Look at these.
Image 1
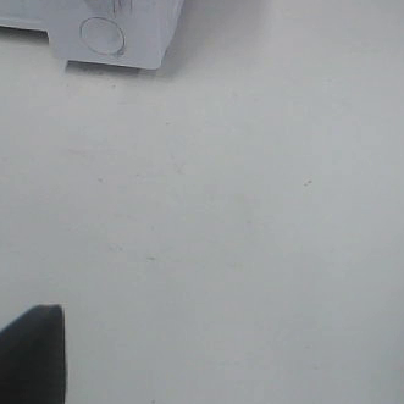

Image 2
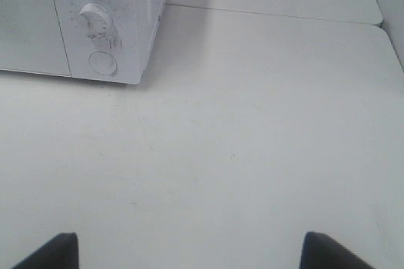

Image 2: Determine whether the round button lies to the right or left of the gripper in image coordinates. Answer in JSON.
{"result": "left"}
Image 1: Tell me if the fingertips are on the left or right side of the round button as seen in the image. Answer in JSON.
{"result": "right"}
